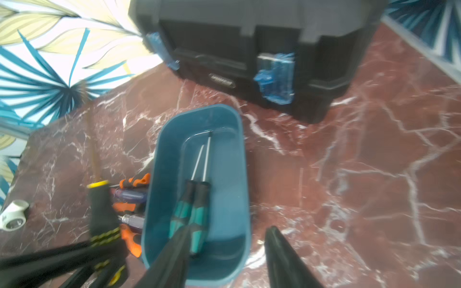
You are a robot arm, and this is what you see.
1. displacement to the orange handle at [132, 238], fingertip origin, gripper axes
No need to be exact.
Head 173 millimetres to the left, 189 millimetres down and 125 millimetres forward.
